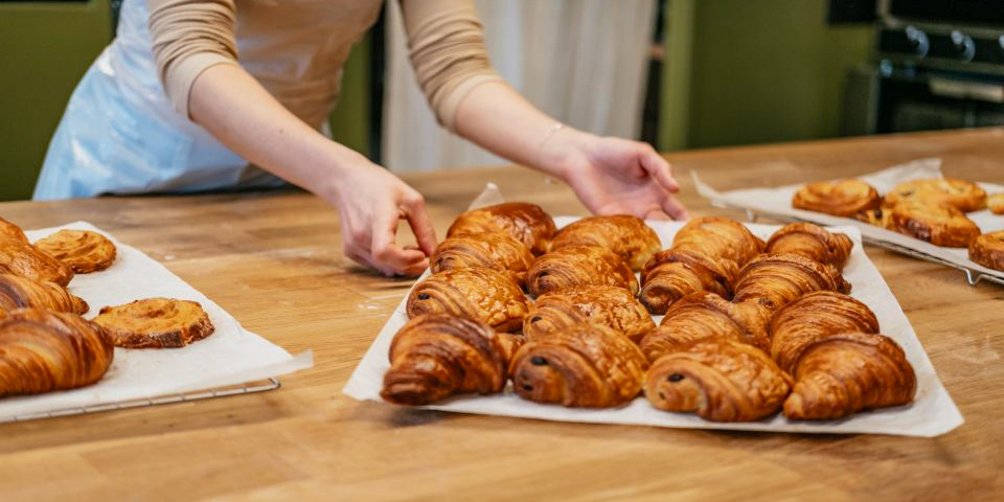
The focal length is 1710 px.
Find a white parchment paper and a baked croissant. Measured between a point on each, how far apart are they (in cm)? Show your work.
White parchment paper: at (640, 413), depth ≈ 128.2 cm
Baked croissant: at (447, 360), depth ≈ 128.1 cm
Difference across the image ≈ 15.0 cm
Depth difference = 128.2 - 128.1 = 0.1 cm
Straight-line distance = √(difference across the image² + depth difference²) = √(15.0² + 0.1²) = 15.0 cm
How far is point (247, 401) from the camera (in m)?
1.304
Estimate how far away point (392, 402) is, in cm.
128.3
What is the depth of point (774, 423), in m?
1.261
